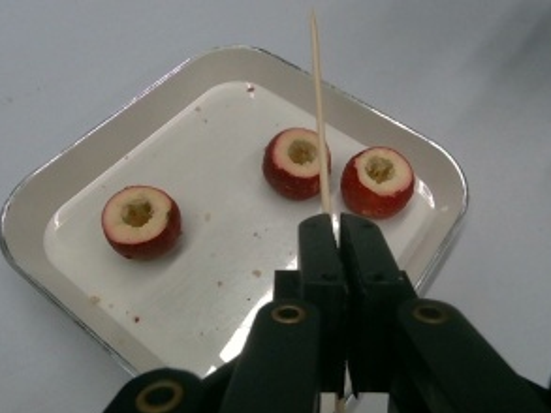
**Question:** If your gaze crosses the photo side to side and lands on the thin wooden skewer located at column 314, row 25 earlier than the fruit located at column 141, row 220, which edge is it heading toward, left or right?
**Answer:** left

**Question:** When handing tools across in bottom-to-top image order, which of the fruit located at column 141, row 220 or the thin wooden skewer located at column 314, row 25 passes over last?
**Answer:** the thin wooden skewer

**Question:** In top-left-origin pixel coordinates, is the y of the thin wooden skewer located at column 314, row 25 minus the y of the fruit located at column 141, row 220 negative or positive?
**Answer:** negative

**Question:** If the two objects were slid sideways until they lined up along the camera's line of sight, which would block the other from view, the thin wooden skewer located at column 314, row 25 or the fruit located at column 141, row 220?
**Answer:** the fruit

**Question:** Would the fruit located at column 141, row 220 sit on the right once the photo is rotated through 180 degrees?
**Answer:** yes

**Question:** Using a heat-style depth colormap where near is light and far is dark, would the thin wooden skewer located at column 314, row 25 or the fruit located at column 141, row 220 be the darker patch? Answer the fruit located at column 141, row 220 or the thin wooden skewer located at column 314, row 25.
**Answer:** the thin wooden skewer

